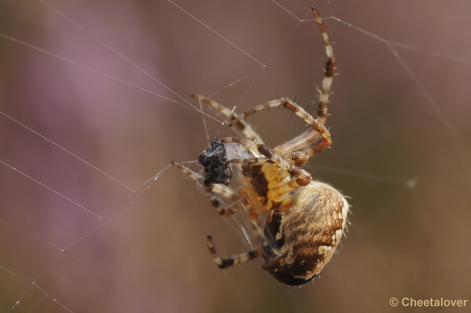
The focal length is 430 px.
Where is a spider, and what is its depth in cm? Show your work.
Position in the image: (278, 188)
Edges: (287, 283), (313, 7)
Span in pixels = √((313 - 287)² + (283 - 7)²) = 277 px
Real span ≈ 2.7 cm
Distance from the camera = focal length · real span / span in pixels = 430 · 2.7 / 277 = 4.2 cm
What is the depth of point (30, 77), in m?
0.051
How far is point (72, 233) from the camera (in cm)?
5.3
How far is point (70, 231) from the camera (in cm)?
5.3
